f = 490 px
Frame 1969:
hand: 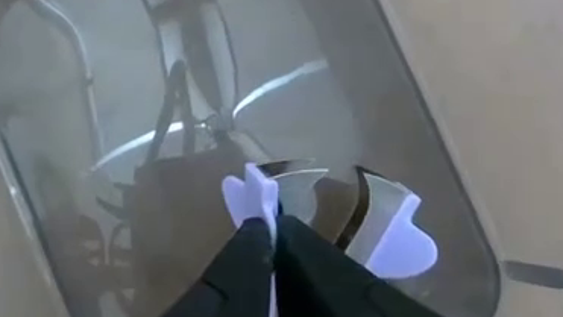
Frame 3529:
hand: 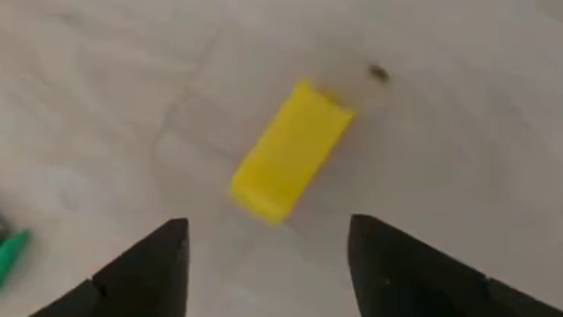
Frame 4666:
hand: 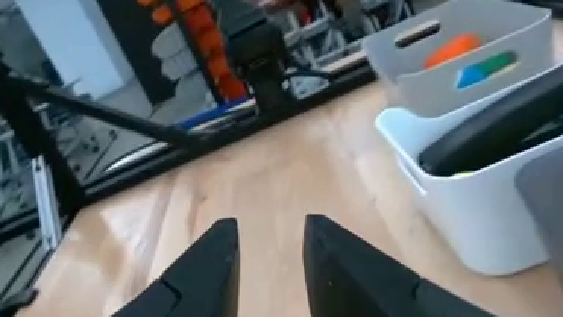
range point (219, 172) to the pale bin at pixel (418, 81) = 309 millimetres
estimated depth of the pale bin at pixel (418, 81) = 454 millimetres
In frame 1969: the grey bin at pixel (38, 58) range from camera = 139 millimetres
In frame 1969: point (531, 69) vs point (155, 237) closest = point (155, 237)
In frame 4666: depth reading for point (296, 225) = 471 millimetres
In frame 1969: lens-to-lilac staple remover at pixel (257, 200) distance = 113 millimetres
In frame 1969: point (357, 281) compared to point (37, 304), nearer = point (357, 281)
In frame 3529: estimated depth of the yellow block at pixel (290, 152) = 132 millimetres
